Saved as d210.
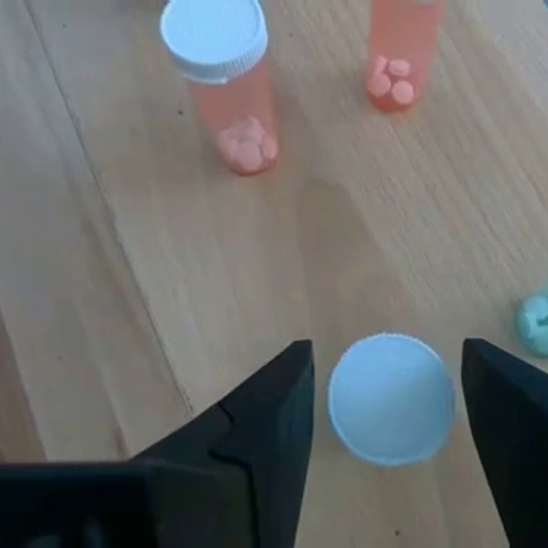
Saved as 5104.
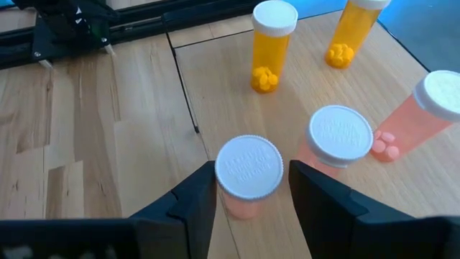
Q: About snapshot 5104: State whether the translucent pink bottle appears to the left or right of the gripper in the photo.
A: Right.
